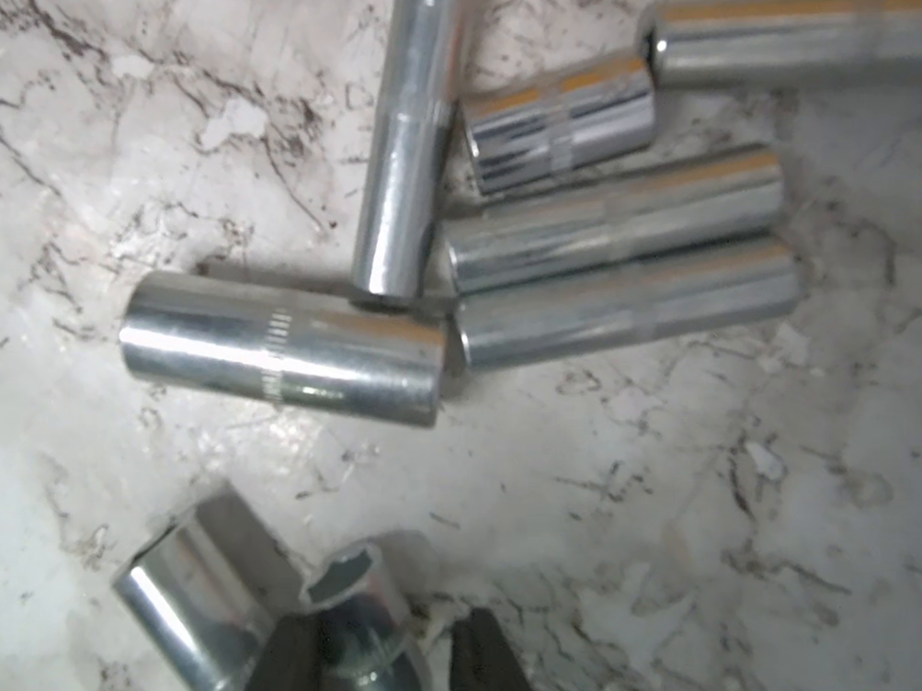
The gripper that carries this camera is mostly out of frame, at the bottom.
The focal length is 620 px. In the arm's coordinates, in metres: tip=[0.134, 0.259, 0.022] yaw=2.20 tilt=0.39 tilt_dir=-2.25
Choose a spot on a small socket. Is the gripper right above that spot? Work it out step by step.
Small socket: at (374, 628)
Spot straight below the gripper: (395, 651)
Error right in the picture ≈ -0.003 m
Error up in the picture ≈ 0.004 m
Picture right, in the arm's axes = (cos(yaw), sin(yaw)) = (cos(2.20), sin(2.20)) = (-0.589, 0.808)
Picture up, in the arm's axes = (-sin(yaw), cos(yaw)) = (-0.808, -0.589)
Move = error right · picture right + error up · picture up = -0.003 · (-0.589, 0.808) + 0.004 · (-0.808, -0.589) = (-0.001, -0.005) m
Goal = tip + move = (0.134, 0.259) + (-0.001, -0.005) = (0.133, 0.254) m
Length of the move = √((-0.001)² + (-0.005)²) = 0.005 m
Lined up (within 0.02 m)? 0.005 < 0.02, so yes
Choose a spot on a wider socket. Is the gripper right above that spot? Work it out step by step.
Wider socket: at (186, 606)
Spot straight below the gripper: (395, 651)
Error right in the picture ≈ -0.035 m
Error up in the picture ≈ 0.003 m
Picture right, in the arm's axes = (cos(yaw), sin(yaw)) = (cos(2.20), sin(2.20)) = (-0.589, 0.808)
Picture up, in the arm's axes = (-sin(yaw), cos(yaw)) = (-0.808, -0.589)
Move = error right · picture right + error up · picture up = -0.035 · (-0.589, 0.808) + 0.003 · (-0.808, -0.589) = (0.018, -0.030) m
Goal = tip + move = (0.134, 0.259) + (0.018, -0.030) = (0.152, 0.229) m
Length of the move = √(0.018² + (-0.030)²) = 0.035 m
Lined up (within 0.02 m)? 0.035 ≥ 0.02, so no
